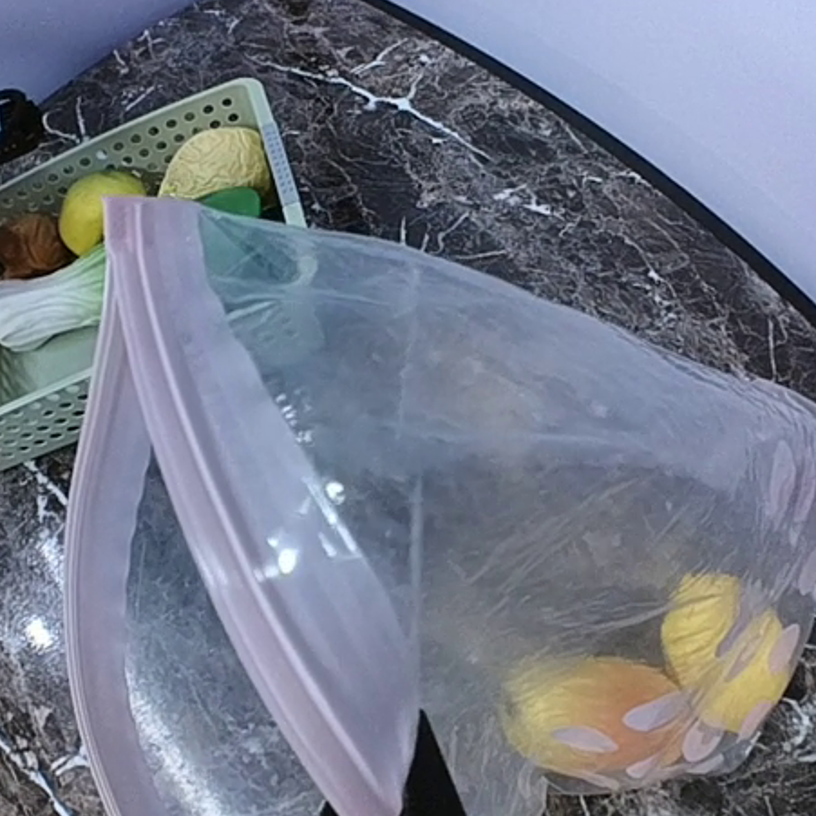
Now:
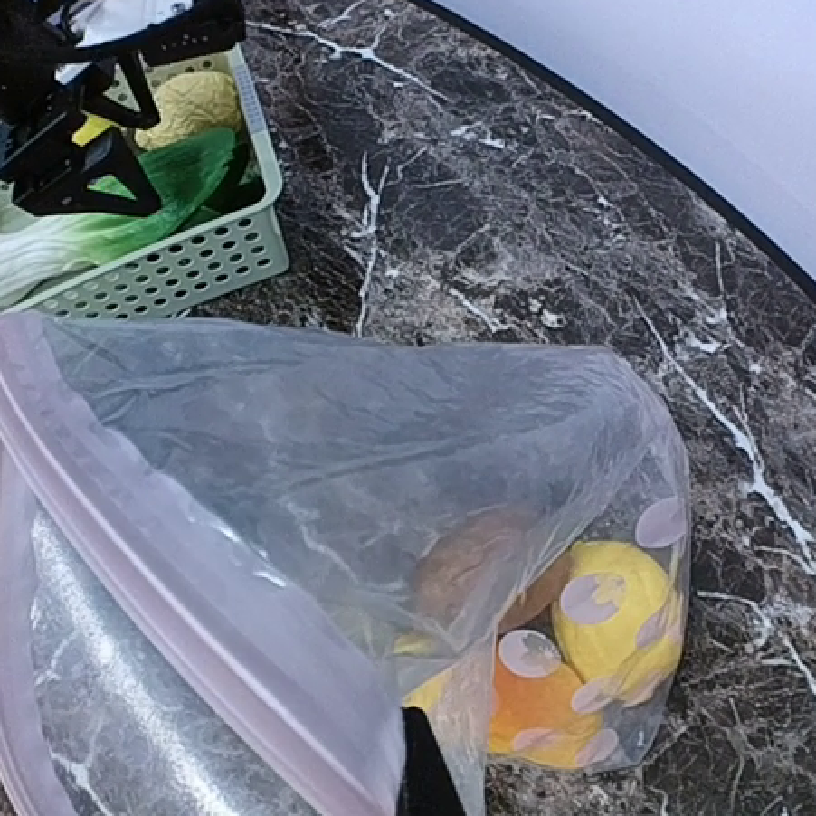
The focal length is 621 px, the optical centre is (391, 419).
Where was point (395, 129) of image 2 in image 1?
[435, 191]
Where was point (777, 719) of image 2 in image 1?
[809, 813]
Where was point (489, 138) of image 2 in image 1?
[534, 203]
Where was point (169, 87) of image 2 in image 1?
[192, 145]
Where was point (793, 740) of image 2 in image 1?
out of view
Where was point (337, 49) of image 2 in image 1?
[371, 99]
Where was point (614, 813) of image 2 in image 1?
out of view
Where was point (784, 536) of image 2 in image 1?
out of view
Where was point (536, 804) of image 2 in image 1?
out of view
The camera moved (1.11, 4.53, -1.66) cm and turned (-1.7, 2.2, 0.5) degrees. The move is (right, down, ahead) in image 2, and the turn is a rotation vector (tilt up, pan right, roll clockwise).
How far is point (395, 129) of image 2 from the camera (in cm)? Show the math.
Same point in image 1: (435, 191)
Lens distortion: too large to triangulate
Depth by eye ~ 45.1 cm
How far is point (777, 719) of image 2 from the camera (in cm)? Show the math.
Same point in image 1: (809, 813)
Lens distortion: too large to triangulate
Depth by eye ~ 29.1 cm
